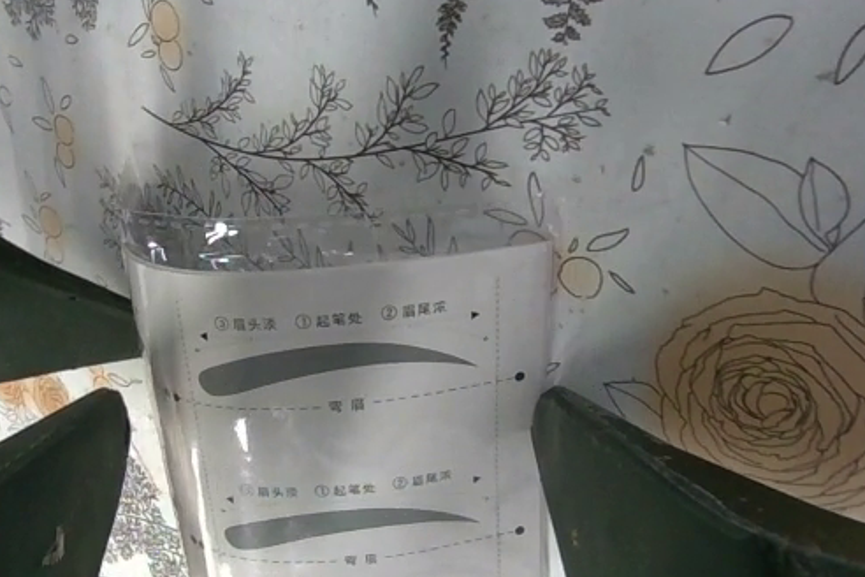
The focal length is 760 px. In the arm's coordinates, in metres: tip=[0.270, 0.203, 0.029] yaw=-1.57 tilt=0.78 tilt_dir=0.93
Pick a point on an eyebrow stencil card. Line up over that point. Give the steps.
Eyebrow stencil card: at (347, 375)
Spot straight below the gripper: (332, 402)
Offset right in the picture ≈ 0.007 m
Offset up in the picture ≈ 0.010 m
Picture right, in the arm's axes = (cos(yaw), sin(yaw)) = (cos(-1.57), sin(-1.57)) = (0.001, -1.000)
Picture up, in the arm's axes = (-sin(yaw), cos(yaw)) = (1.000, 0.001)
Move = offset right × picture right + offset up × picture up = 0.007 × (0.001, -1.000) + 0.010 × (1.000, 0.001) = (0.010, -0.007) m
Goal = tip + move = (0.270, 0.203) + (0.010, -0.007) = (0.280, 0.196) m
Length of the move = √(0.010² + (-0.007)²) = 0.012 m
Lined up to begin with (within 0.02 m)? 0.012 < 0.02, so yes
